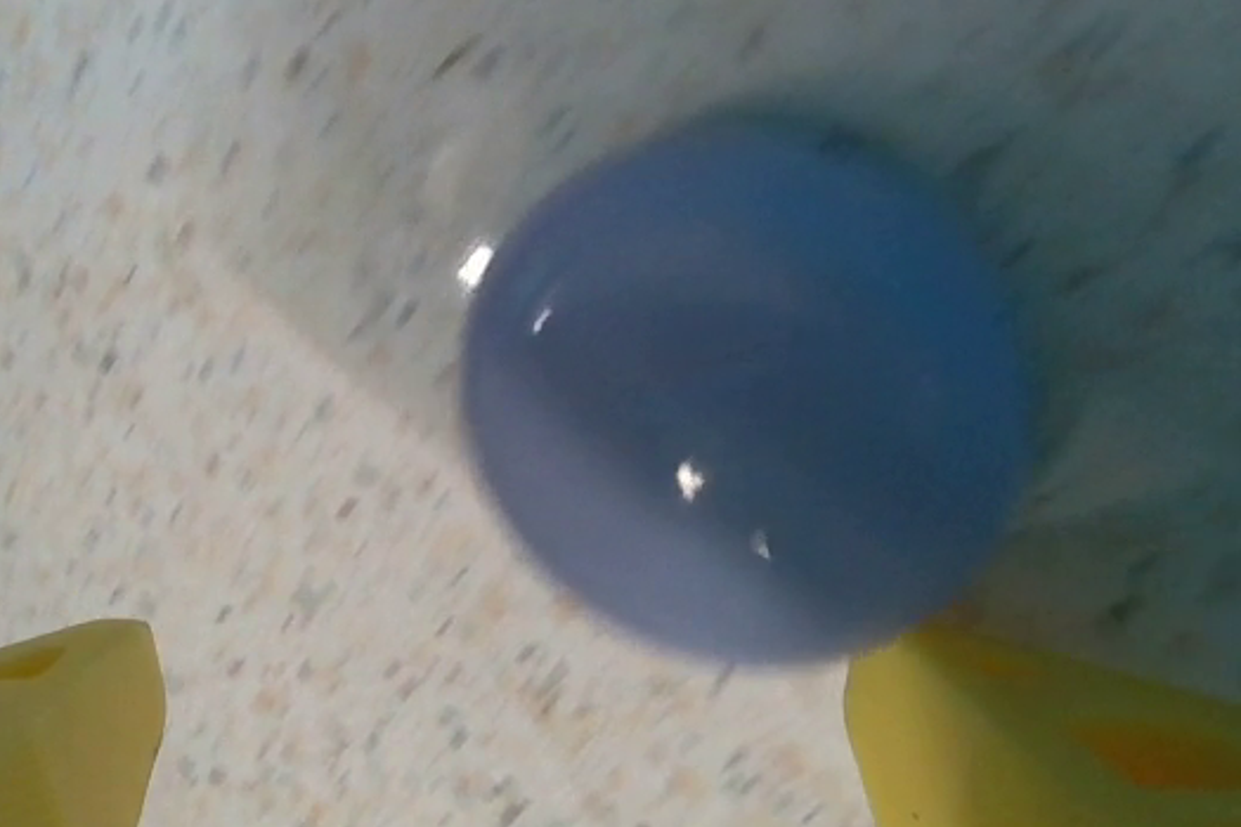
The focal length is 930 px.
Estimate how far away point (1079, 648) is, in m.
0.086
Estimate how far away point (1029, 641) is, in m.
0.088
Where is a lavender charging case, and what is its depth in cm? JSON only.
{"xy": [752, 388], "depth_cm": 7.9}
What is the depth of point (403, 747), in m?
0.137
